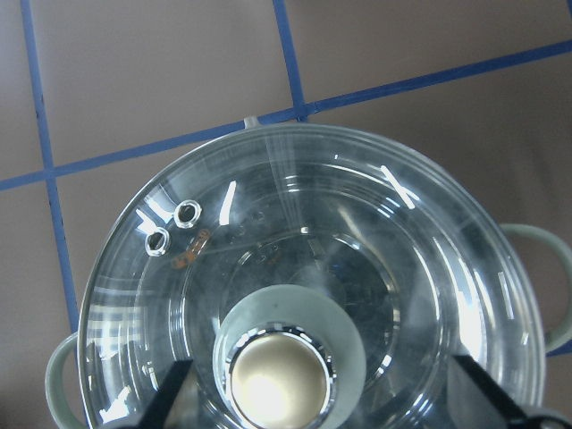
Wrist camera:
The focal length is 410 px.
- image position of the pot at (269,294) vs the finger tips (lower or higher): higher
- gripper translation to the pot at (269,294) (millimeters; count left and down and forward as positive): [20, -22, 24]
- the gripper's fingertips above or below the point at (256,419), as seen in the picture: above
